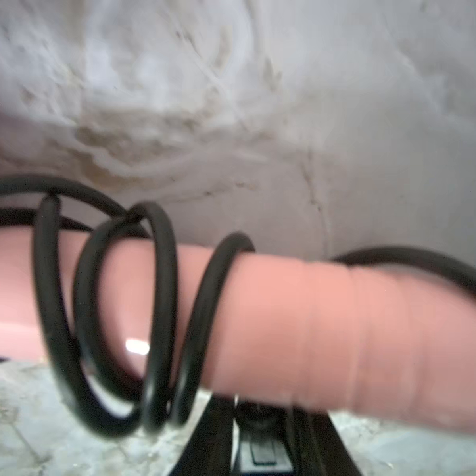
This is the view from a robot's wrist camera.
Operator: Does the pink hair dryer at pixel <142, 311> lie closer than 13 cm to the tips of the claw? Return JSON.
Robot: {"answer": true}
